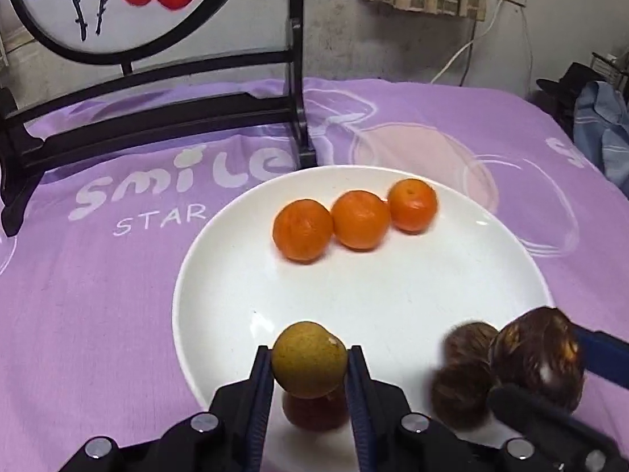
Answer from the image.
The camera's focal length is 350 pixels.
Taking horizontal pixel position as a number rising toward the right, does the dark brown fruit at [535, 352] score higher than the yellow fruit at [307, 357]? yes
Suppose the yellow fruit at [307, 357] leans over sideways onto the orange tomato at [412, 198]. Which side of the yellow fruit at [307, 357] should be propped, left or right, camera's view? right
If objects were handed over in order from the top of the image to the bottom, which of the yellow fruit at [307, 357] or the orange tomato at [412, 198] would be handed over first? the orange tomato
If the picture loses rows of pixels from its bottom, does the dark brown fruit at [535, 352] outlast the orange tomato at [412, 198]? no
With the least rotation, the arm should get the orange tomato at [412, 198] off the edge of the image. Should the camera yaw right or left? left
